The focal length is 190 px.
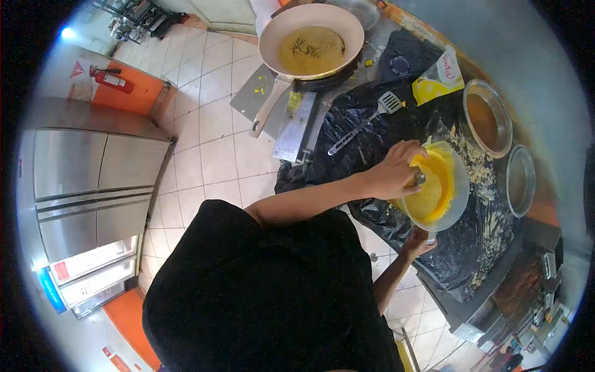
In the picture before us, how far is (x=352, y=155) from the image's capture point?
627mm

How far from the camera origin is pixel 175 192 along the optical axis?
1599 mm

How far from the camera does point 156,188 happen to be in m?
1.554

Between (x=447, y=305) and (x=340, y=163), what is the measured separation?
89.2 centimetres

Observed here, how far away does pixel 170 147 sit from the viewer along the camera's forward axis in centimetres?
154.4

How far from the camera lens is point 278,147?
1.953 ft

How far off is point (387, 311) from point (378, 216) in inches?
51.49

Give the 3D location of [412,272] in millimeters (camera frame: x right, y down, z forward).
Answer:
(906, 678, 1367)

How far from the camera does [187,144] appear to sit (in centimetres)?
153.4

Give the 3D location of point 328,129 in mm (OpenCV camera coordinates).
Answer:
(72, -217, 620)

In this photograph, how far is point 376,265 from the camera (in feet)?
4.734

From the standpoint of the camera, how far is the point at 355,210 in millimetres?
634

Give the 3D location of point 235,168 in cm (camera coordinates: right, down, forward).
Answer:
(-61.2, -21.4, 153.3)

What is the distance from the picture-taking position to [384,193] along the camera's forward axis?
0.348 metres

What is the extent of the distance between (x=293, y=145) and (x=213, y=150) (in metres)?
1.262
